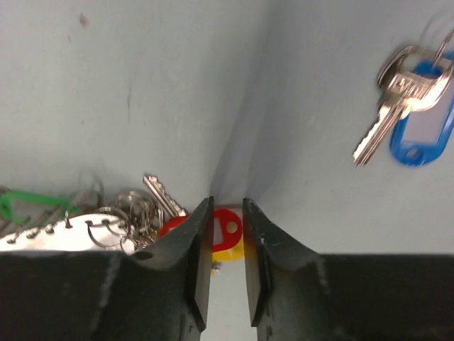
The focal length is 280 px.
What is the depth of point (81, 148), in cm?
14.7
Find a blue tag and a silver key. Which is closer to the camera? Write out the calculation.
Blue tag: at (420, 138), depth ≈ 12.6 cm
Silver key: at (172, 209), depth ≈ 15.8 cm
Depths: 12.6 < 15.8
Answer: blue tag
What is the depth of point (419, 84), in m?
0.115
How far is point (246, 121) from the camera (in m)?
0.131
